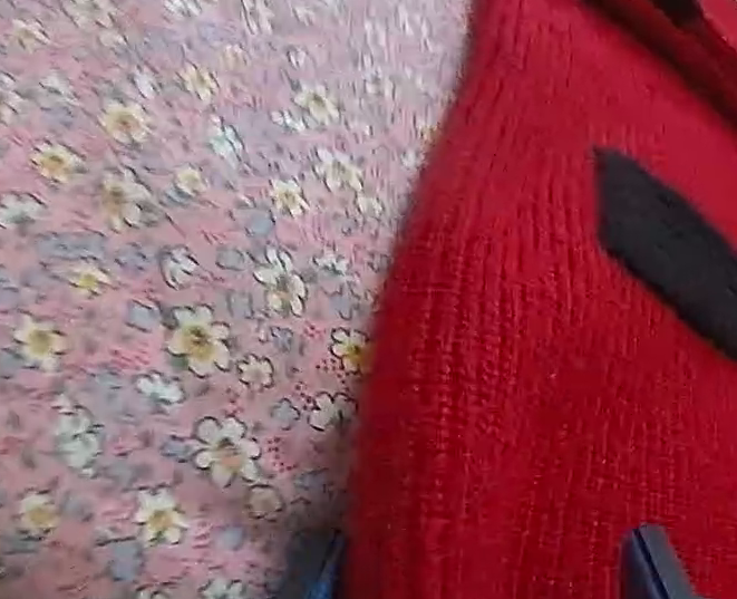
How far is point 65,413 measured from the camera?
101mm

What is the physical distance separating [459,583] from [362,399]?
0.039m

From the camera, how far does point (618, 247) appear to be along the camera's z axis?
17.3 centimetres

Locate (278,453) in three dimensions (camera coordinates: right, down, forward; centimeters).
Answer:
(-1.6, 2.6, 11.6)

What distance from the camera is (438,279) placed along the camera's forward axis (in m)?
0.140

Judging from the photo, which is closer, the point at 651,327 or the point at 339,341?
the point at 339,341

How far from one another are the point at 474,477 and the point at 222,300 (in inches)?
2.23

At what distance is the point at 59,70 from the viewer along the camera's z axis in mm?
126

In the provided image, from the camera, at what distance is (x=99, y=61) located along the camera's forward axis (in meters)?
0.131

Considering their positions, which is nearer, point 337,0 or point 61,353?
point 61,353

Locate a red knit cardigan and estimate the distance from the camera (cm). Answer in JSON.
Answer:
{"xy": [602, 423], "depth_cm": 14.6}

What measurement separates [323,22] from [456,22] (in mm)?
52

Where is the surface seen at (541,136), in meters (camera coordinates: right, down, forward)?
(0.046, -0.045, 0.180)

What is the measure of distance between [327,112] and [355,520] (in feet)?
0.303

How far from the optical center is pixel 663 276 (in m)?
0.178

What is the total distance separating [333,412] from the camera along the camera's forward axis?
124mm

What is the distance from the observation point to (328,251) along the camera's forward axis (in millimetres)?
139

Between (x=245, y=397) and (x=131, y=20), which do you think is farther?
(x=131, y=20)
